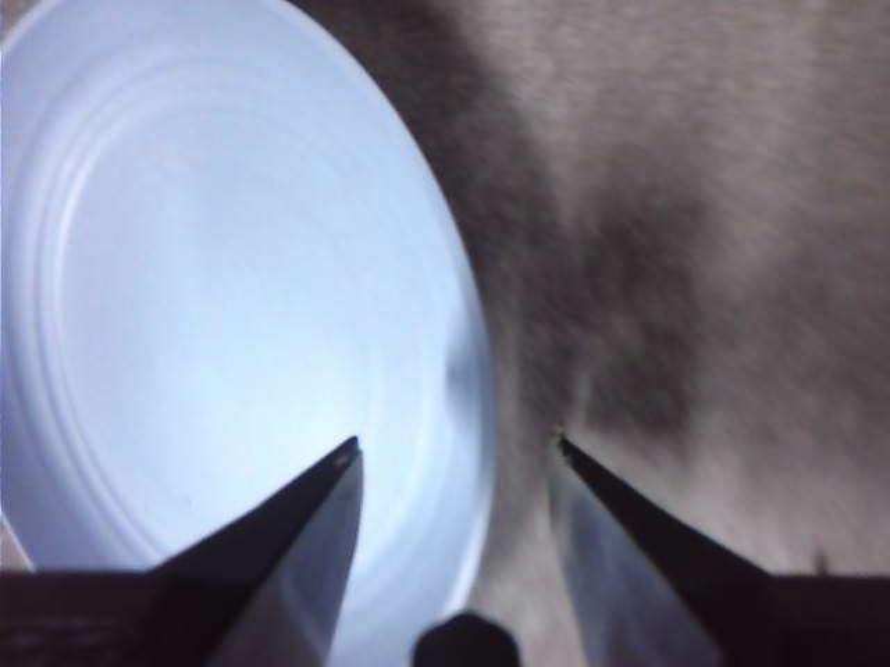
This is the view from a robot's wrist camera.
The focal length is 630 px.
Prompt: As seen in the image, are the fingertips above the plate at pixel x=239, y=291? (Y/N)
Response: N.

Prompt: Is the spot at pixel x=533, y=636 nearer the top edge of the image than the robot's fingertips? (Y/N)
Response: N.

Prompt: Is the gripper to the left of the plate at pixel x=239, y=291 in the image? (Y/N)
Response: N.

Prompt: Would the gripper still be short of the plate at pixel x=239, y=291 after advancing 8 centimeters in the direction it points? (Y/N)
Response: N.

